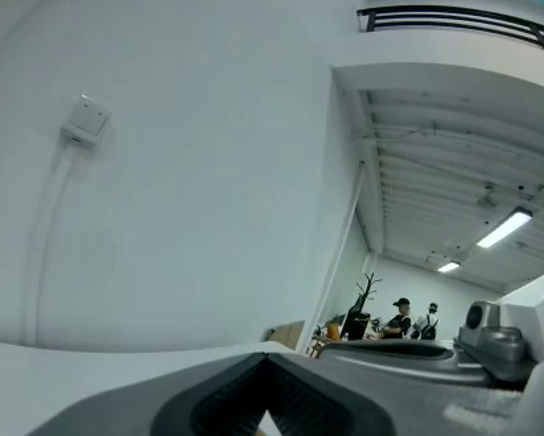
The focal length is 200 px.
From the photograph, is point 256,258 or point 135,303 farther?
point 256,258

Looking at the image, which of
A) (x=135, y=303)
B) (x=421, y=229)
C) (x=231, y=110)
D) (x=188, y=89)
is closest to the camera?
(x=135, y=303)

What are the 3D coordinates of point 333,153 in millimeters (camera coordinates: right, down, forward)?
(409, -436, 1322)

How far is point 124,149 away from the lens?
0.39 meters

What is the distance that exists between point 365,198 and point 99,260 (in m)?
2.76

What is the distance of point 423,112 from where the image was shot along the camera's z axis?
132.8cm

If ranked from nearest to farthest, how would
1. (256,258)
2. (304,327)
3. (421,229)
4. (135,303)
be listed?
(135,303) < (256,258) < (304,327) < (421,229)

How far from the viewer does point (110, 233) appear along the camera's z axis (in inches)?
15.07

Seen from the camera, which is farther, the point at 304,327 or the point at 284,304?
the point at 304,327

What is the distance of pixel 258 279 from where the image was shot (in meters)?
0.87

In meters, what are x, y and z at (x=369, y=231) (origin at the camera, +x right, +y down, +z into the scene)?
(1.773, 0.213, 3.472)

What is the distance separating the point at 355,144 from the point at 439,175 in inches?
39.53

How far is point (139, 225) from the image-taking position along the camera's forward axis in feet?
1.44

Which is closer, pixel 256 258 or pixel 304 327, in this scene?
pixel 256 258

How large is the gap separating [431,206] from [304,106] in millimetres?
2409

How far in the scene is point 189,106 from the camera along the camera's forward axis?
1.634 feet

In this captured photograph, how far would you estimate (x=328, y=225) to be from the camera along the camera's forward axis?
58.06 inches

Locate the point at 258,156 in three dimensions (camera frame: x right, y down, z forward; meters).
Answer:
(-0.051, -0.232, 0.750)

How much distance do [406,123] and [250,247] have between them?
1.71m

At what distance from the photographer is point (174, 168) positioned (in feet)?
1.64

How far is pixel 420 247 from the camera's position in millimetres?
3532

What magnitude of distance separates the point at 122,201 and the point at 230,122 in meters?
0.40

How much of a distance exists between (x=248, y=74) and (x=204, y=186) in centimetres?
42.8
